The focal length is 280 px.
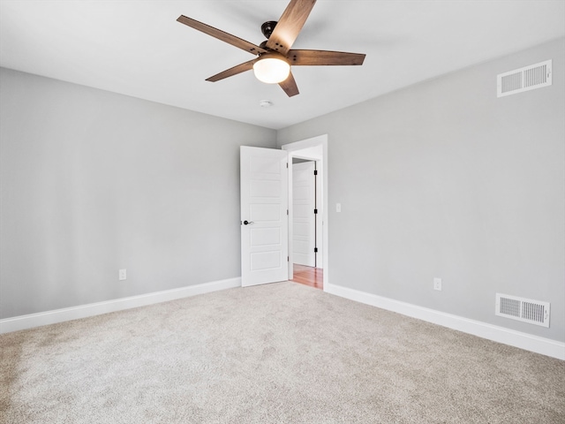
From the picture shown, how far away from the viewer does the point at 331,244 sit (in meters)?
4.02

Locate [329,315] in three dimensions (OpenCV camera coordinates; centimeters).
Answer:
(52, 115, 316)

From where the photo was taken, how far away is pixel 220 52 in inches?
96.3

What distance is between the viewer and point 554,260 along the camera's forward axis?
7.42 feet

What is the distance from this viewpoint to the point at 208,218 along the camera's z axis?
13.5ft

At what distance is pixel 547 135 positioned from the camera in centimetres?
228

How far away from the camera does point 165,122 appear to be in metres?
3.69

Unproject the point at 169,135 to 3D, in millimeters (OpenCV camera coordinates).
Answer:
(-1484, -999, 3725)

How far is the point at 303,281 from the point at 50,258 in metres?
3.30

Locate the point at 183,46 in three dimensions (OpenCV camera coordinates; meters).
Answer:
(-0.82, -1.37, 2.36)

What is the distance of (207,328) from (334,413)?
1594 mm

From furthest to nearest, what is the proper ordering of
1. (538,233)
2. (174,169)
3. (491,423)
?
(174,169)
(538,233)
(491,423)

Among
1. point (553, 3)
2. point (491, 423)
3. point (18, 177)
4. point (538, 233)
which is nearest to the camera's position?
point (491, 423)

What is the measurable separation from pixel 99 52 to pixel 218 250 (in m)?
2.69

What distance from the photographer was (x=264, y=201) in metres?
4.48

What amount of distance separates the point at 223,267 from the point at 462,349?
304 cm

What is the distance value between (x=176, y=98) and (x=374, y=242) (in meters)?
3.01

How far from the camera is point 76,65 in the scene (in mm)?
2666

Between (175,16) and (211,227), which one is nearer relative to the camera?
(175,16)

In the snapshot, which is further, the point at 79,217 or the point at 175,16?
the point at 79,217

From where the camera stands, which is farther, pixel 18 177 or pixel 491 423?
pixel 18 177

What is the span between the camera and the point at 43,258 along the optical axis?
9.50 ft

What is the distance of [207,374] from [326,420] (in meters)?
0.91
